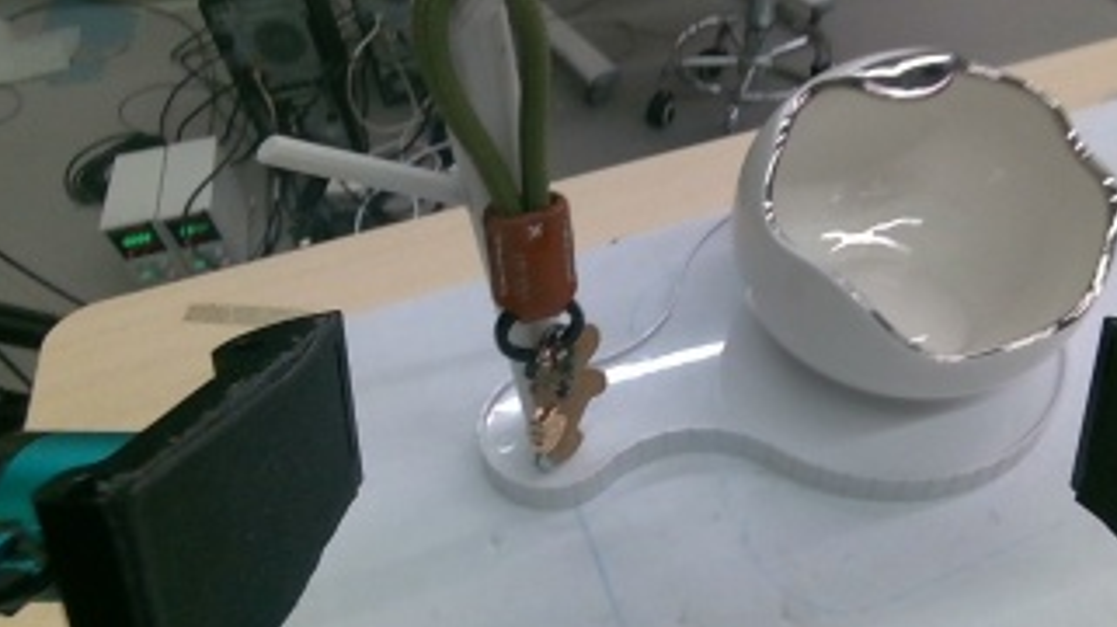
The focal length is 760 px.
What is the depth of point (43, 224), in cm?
144.6
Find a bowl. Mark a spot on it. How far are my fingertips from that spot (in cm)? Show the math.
Where the fingertips would meet: pixel (709, 345), depth ~ 11.2 cm
Bowl: pixel (930, 207), depth ~ 32.4 cm
Forward = object depth - fingertip depth = 32.4 - 11.2 = 21.2 cm
Right of the fingertips ~ 11.6 cm
Down from the fingertips ~ -4.7 cm
Distance = sqrt(forward**2 + right**2 + down**2) = sqrt(21.2**2 + 11.6**2 + (-4.7)**2) = 24.6 cm
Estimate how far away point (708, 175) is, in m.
0.448
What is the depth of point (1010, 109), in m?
0.293
